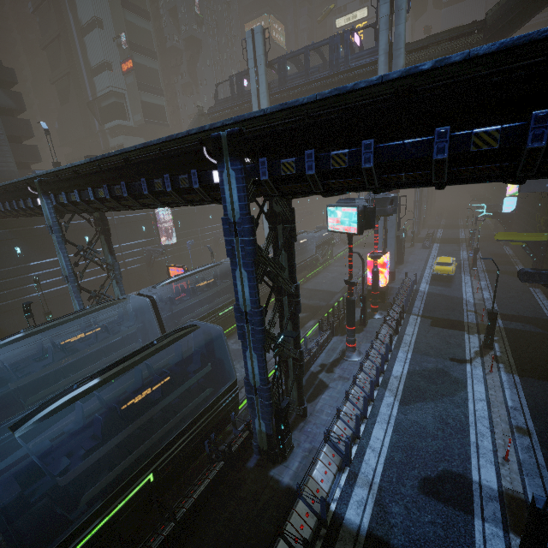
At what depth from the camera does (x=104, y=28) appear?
151 feet

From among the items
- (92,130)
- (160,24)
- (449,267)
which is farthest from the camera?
(160,24)

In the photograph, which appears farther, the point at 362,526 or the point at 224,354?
the point at 224,354

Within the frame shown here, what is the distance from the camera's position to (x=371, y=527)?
8602mm

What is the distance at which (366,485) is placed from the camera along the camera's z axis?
984 cm

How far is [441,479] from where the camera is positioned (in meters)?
9.79

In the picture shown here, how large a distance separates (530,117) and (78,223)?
33764 mm

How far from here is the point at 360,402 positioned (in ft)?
42.6

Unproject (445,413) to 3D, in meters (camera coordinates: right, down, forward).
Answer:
(7.82, 6.38, 12.48)

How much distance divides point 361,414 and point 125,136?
58121 millimetres

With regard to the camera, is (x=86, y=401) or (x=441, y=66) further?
(x=86, y=401)

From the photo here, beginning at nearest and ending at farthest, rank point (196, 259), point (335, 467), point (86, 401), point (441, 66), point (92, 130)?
point (441, 66) < point (335, 467) < point (86, 401) < point (196, 259) < point (92, 130)

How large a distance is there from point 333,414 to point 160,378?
8.16m

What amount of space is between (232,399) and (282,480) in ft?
12.8

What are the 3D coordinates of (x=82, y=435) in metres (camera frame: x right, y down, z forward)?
(-6.32, 5.33, 9.05)

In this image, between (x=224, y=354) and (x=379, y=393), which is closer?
(x=224, y=354)

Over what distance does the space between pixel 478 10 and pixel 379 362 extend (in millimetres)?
94922

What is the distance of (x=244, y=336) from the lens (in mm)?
9586

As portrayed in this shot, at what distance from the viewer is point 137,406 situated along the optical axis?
10.3m

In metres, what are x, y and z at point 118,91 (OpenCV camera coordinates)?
(-27.53, -32.38, 48.53)

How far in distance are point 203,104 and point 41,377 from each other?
215 ft

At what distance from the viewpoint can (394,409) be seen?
1297 centimetres

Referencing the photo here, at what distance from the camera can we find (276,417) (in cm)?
1064
